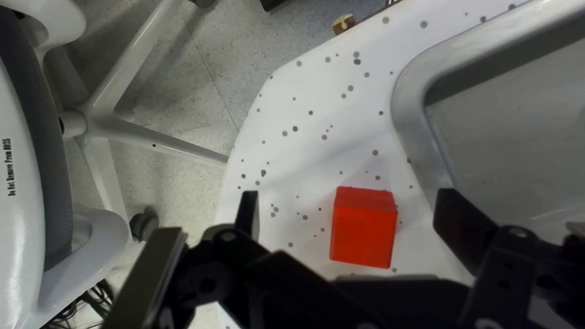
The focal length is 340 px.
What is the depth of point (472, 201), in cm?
23.6
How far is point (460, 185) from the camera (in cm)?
23.4
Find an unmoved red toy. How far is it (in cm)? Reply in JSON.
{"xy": [363, 235], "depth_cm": 15.1}
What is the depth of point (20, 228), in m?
0.33
